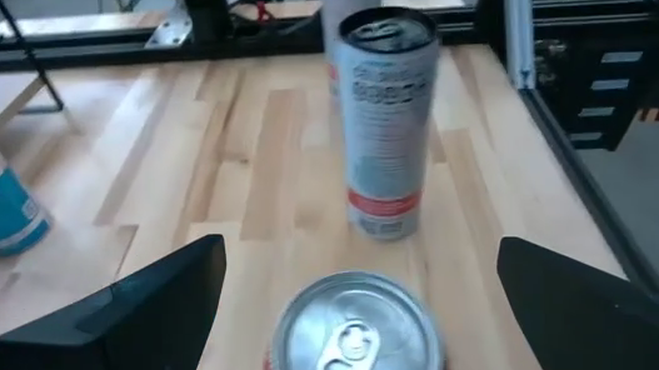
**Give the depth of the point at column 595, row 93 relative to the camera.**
about 54.3 cm

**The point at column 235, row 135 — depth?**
about 41.3 cm

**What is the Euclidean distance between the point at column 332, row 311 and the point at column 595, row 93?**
about 56.6 cm

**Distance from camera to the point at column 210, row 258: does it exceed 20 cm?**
no

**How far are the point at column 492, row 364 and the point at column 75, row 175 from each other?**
about 38.6 cm

